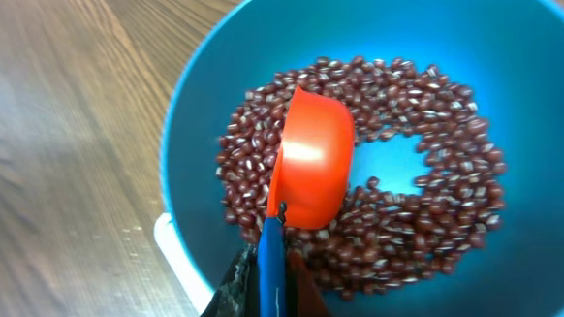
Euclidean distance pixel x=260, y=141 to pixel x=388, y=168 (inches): 2.8
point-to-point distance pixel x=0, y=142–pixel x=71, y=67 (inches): 4.0
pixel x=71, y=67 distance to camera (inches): 12.3
